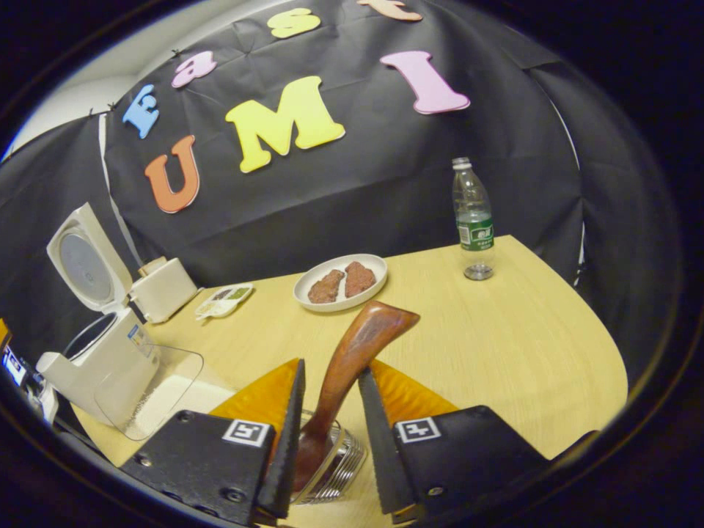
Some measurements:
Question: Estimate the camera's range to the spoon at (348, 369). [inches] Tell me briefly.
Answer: The distance from the camera to the spoon at (348, 369) is 4 in.

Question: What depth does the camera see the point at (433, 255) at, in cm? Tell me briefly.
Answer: Seen from the camera, the point at (433, 255) lies at a depth of 55 cm.

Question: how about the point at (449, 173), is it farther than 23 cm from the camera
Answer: yes

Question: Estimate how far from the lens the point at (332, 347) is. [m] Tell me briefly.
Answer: The point at (332, 347) has a depth from the camera of 0.33 m.

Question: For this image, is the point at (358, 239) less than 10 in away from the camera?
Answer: no

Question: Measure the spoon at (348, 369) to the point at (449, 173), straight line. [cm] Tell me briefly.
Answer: The Euclidean distance from the spoon at (348, 369) to the point at (449, 173) measures 64 cm.

